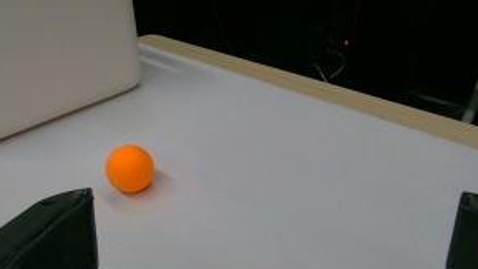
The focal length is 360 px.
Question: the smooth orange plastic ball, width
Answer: 38 millimetres.

